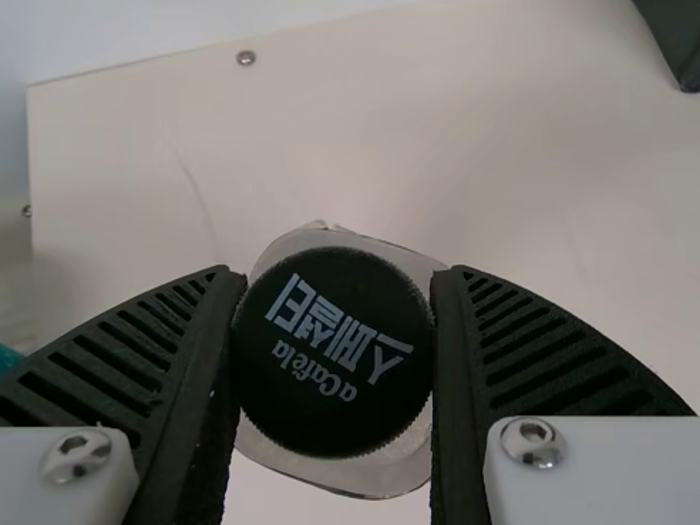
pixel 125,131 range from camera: 16.2 inches
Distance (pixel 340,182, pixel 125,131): 6.5 inches
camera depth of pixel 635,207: 14.7 inches
